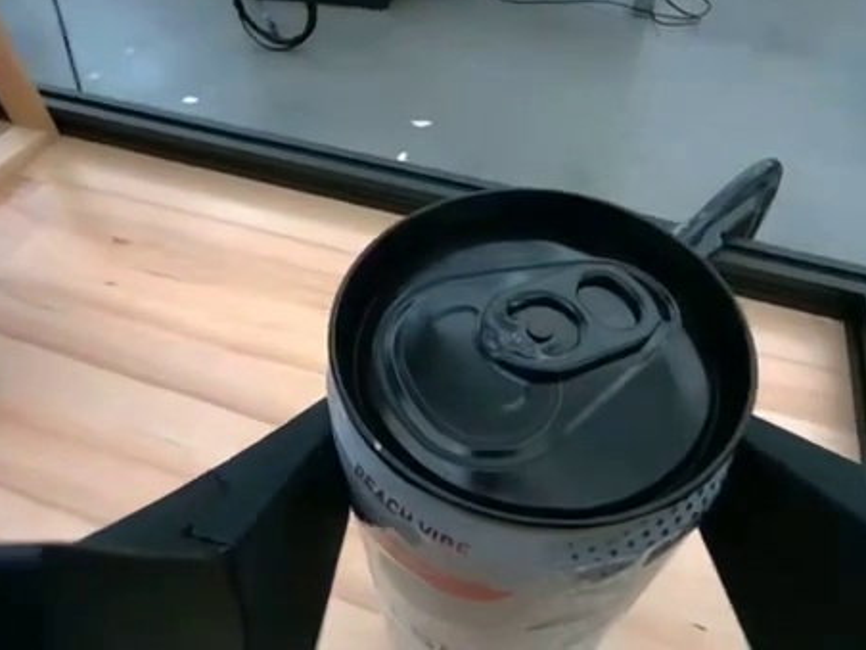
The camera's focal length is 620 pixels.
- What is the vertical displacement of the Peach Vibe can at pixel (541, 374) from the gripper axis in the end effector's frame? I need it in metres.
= up 0.020
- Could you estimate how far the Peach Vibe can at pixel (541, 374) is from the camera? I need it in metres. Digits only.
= 0.079
